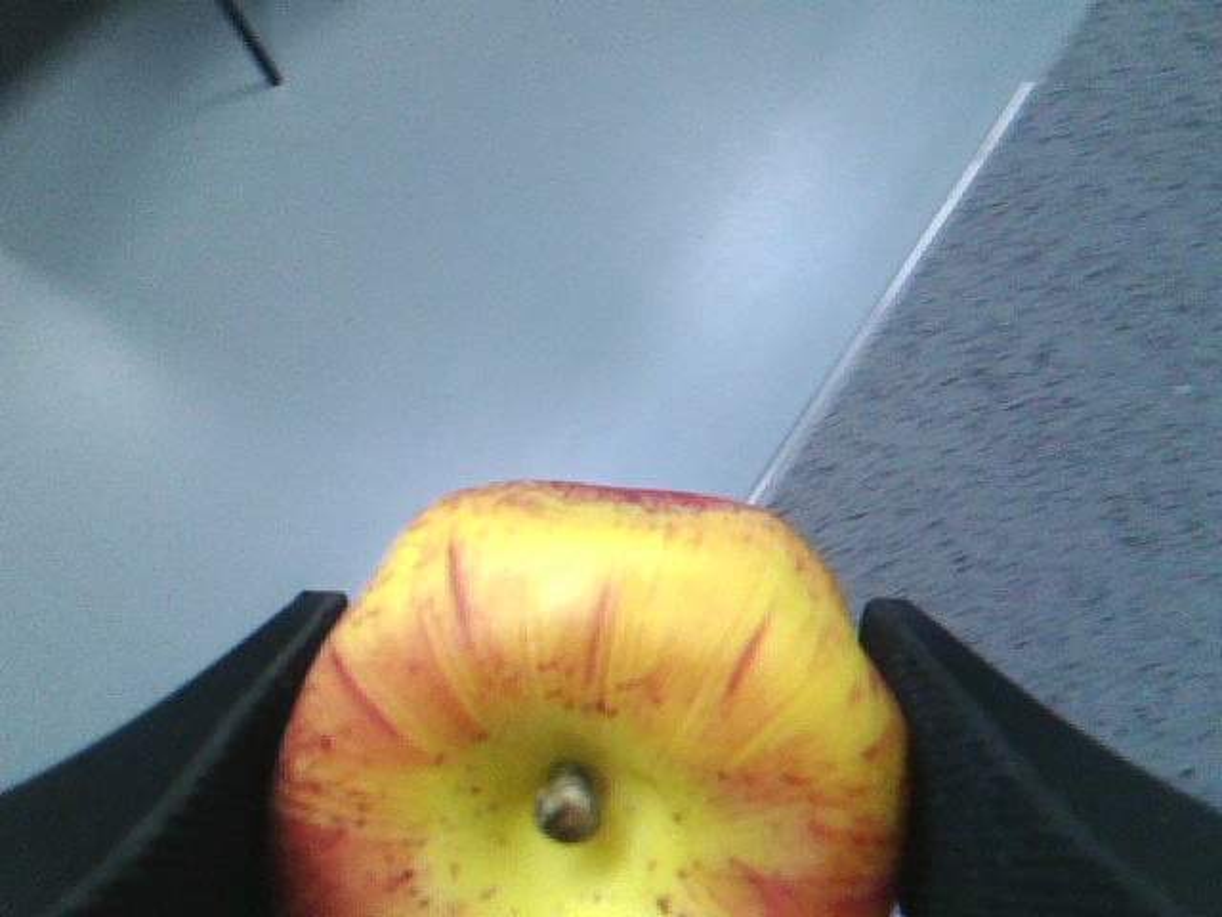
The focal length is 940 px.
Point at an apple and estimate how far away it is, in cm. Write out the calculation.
Position in the image: (592, 698)
Edges: (298, 699), (892, 699)
Size in pixels = 892 − 298 = 594 px
Actual size ≈ 5.9 cm
Distance = focal length × actual size / size in pixels = 940 × 5.9 / 594 = 9.3 cm
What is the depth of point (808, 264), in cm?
130.3
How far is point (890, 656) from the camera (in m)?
0.102
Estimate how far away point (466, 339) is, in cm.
128.2
